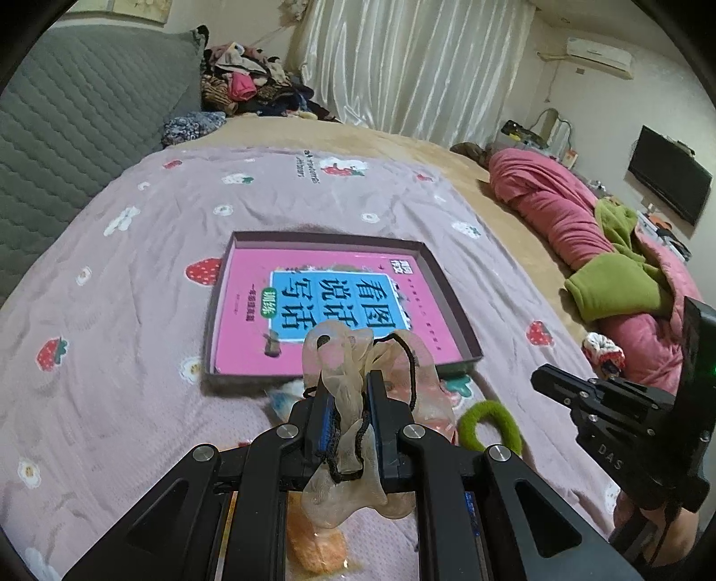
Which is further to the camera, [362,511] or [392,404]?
[362,511]

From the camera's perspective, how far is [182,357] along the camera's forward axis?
25.1 cm

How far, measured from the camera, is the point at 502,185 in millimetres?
795

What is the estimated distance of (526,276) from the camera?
50.7 centimetres

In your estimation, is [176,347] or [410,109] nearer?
[176,347]

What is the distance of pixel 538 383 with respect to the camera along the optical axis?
0.173 m

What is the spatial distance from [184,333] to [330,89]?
7.847 ft

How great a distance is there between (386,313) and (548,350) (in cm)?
27.5

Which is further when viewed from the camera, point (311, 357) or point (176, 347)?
point (176, 347)

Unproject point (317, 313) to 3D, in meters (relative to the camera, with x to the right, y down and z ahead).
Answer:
(-0.045, 0.008, 0.334)

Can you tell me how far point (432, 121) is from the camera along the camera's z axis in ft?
7.327

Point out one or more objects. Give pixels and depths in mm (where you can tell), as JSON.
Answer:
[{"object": "black drawstring", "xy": [411, 363], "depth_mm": 121}, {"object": "fuzzy green ring", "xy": [490, 427]}]

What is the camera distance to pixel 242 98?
3.754ft

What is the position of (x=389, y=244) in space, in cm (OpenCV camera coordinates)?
(5.8, -10.0, 43.8)

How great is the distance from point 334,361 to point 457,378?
25.0 cm

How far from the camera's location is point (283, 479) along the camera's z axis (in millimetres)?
65

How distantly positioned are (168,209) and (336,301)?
1.228 feet

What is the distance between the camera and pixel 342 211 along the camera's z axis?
50.4 cm
